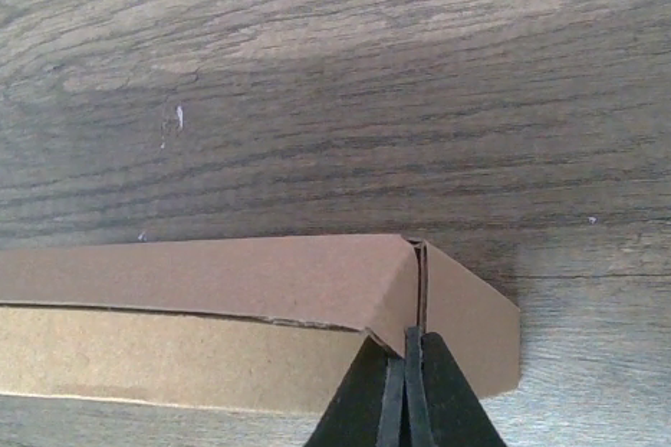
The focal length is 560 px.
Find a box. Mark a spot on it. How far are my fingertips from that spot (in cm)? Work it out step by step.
Where the fingertips would meet: at (403, 369), depth ≈ 9.5 cm
Box: at (244, 324), depth ≈ 9.9 cm
Forward = object depth - fingertip depth = 9.9 - 9.5 = 0.4 cm
Right of the fingertips ≈ -2.8 cm
Down from the fingertips ≈ -0.7 cm
Distance = √(forward² + right² + down²) = √(0.4² + (-2.8)² + (-0.7)²) = 2.9 cm
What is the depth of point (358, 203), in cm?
24.7
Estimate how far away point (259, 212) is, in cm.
26.3
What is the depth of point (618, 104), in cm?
21.8
